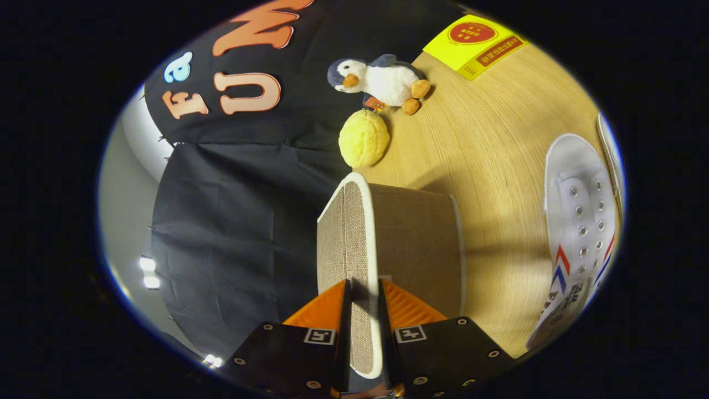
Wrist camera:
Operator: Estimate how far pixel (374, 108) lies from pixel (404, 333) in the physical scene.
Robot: Roughly 48.1 centimeters.
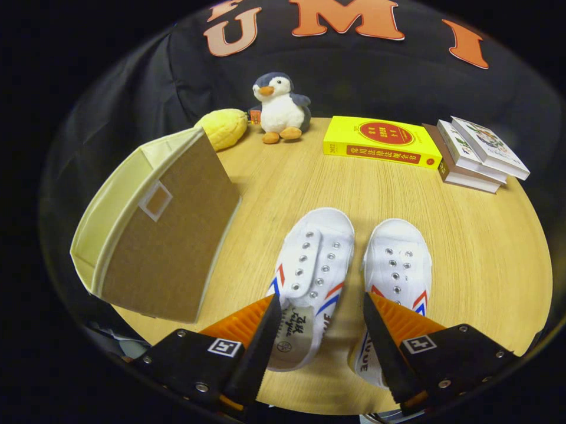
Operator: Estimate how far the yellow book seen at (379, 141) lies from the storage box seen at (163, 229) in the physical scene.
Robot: Roughly 41.2 centimeters.
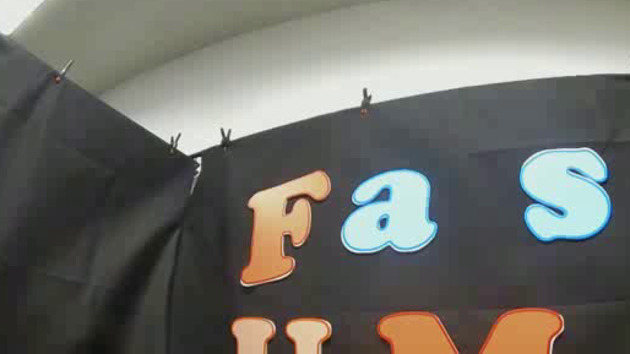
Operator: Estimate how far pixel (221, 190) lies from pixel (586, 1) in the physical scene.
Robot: Roughly 180.2 centimeters.
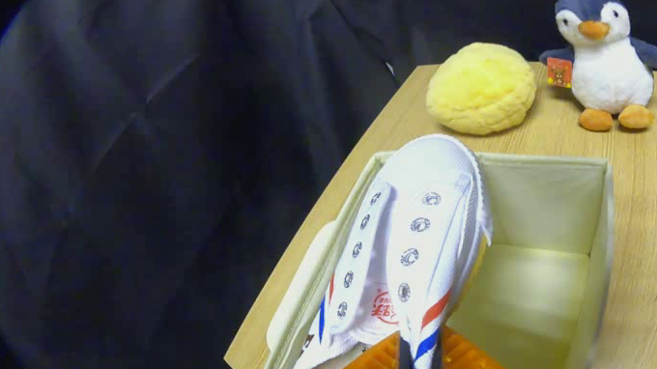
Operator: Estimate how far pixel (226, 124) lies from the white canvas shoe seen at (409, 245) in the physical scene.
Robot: Roughly 77.4 centimeters.
